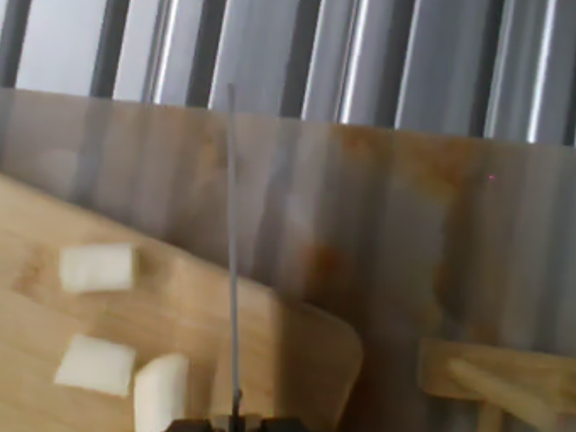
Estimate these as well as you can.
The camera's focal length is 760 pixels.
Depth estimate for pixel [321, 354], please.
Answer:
300 millimetres.
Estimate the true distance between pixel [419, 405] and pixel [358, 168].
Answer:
101 millimetres.
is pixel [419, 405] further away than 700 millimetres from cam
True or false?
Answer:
False.
